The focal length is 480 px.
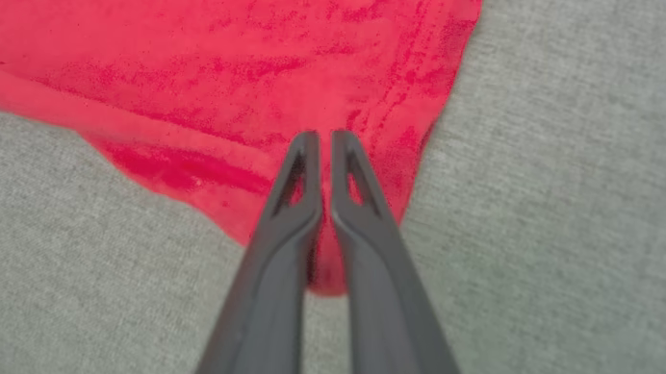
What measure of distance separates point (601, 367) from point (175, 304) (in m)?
0.12

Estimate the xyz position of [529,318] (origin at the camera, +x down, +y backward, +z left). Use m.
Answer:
(0.037, -0.141, -0.056)

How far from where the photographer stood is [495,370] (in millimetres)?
141

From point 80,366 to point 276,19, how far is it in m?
0.13

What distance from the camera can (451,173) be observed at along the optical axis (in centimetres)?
14.6

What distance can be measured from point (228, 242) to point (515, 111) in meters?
0.10

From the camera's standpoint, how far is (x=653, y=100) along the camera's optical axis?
0.14m

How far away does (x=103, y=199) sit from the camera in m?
0.16

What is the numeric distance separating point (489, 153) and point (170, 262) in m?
0.10

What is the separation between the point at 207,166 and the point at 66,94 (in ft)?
0.19

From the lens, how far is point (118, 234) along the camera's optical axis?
6.12 inches

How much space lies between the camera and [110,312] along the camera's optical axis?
15.7cm

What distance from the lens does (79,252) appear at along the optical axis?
158 mm

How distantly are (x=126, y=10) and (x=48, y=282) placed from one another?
3.83 inches

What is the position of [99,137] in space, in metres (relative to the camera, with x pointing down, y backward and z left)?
(-0.017, -0.156, 0.079)

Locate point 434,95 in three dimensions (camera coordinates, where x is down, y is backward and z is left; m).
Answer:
(-0.029, -0.146, -0.032)

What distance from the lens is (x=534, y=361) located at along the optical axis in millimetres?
140

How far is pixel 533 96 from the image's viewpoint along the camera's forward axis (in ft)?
0.48
